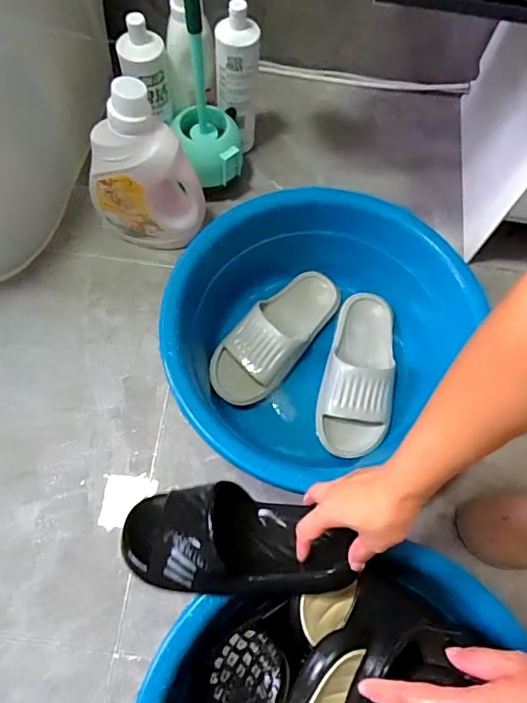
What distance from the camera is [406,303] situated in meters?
0.822

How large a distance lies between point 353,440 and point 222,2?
96.8 cm

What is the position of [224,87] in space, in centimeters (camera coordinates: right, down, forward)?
(-6.9, -46.8, 87.1)

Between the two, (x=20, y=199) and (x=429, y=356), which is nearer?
(x=429, y=356)

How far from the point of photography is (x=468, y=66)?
42.74 inches

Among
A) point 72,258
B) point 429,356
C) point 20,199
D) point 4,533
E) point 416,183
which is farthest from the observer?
point 20,199

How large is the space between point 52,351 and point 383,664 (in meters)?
0.678

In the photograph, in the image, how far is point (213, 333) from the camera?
80.9 centimetres

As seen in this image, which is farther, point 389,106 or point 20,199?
point 20,199

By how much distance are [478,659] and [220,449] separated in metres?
0.342

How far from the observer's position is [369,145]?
1052mm

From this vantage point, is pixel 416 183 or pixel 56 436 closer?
pixel 56 436

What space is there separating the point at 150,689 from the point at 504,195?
85.1cm

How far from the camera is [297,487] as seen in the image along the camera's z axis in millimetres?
589

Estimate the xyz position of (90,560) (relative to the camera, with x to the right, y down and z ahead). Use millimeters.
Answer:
(-244, 295, 691)

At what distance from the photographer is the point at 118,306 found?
2.837ft

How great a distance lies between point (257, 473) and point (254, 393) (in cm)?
20.4

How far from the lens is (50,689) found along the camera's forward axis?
635 mm

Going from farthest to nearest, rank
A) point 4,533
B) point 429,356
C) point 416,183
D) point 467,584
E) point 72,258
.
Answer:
point 416,183 → point 72,258 → point 429,356 → point 4,533 → point 467,584

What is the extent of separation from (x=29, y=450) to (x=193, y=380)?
297 millimetres

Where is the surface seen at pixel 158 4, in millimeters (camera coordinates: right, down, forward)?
(-228, -754, 1067)

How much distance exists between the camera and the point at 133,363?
0.821m

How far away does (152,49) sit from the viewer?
0.784 m
